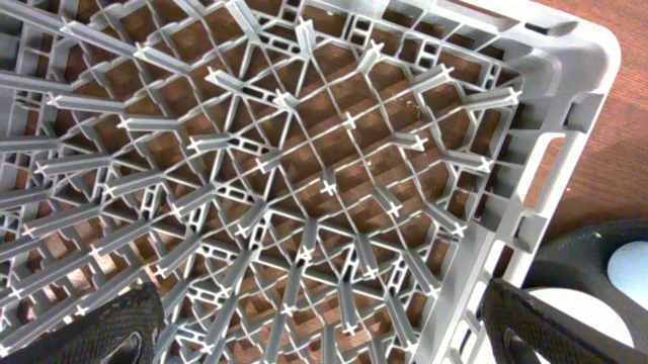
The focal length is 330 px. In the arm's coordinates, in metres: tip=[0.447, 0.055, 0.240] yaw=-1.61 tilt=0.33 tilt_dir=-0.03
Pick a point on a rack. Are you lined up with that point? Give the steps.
Rack: at (304, 181)
Where the gripper would land: (323, 187)
Offset right in the picture ≈ -0.020 m
Offset up in the picture ≈ 0.003 m
Picture right, in the arm's axes = (cos(yaw), sin(yaw)) = (cos(-1.61), sin(-1.61)) = (-0.039, -0.999)
Picture up, in the arm's axes = (-sin(yaw), cos(yaw)) = (0.999, -0.039)
Move = offset right * picture right + offset up * picture up = -0.020 * (-0.039, -0.999) + 0.003 * (0.999, -0.039) = (0.004, 0.020) m
New position = tip + move = (0.447, 0.055) + (0.004, 0.020) = (0.451, 0.075) m
Length of the move = sqrt(0.004^2 + 0.020^2) = 0.02040 m
Lined up (within 0.02 m)? 0.02040 >= 0.02, so no
